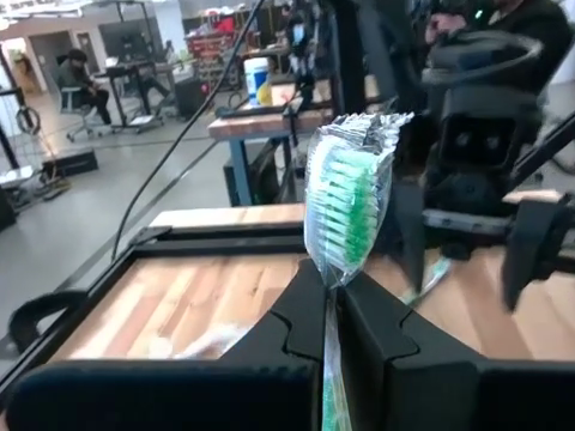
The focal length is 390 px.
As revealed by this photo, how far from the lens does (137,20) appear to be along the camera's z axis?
474.0 centimetres

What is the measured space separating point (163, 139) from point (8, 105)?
1.65 metres

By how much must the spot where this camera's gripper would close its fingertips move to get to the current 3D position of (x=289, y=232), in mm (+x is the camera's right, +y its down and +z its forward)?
(-8, 9, 550)

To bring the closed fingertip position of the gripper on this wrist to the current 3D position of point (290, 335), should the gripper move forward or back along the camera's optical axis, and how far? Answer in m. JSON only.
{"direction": "back", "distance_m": 0.044}

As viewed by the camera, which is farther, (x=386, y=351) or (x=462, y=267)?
(x=462, y=267)

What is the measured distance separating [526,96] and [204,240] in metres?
0.55

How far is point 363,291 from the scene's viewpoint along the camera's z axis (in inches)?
3.37

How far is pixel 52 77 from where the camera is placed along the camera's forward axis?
4.71 meters

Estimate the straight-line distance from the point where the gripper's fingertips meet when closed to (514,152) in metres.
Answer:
0.21

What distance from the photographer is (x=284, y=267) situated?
58.6cm

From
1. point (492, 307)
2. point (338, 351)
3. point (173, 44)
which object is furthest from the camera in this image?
point (173, 44)

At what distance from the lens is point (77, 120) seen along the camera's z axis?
496.9 cm

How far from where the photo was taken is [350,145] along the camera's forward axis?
3.86 inches

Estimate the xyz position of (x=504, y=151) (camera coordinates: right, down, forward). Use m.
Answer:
(0.144, -0.042, 0.255)

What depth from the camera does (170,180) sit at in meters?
3.63

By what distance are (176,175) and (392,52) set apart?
138.87 inches

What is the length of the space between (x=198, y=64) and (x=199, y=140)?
1.06 meters

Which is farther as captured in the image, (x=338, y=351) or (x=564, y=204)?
(x=564, y=204)

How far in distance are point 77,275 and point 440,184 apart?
250.7 centimetres

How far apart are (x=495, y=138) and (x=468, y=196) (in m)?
0.04

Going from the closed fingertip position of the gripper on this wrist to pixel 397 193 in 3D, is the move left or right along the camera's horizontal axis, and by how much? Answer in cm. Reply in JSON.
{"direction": "right", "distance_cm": 6.2}

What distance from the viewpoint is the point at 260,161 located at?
6.881 ft

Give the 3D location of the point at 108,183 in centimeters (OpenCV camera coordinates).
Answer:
(-178.3, -31.5, 385.9)

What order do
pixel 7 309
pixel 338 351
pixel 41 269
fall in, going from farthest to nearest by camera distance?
pixel 41 269
pixel 7 309
pixel 338 351

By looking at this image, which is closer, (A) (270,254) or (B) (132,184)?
(A) (270,254)

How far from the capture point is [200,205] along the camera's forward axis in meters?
3.00

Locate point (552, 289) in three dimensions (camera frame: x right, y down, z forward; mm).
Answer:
(320, 89, 462)
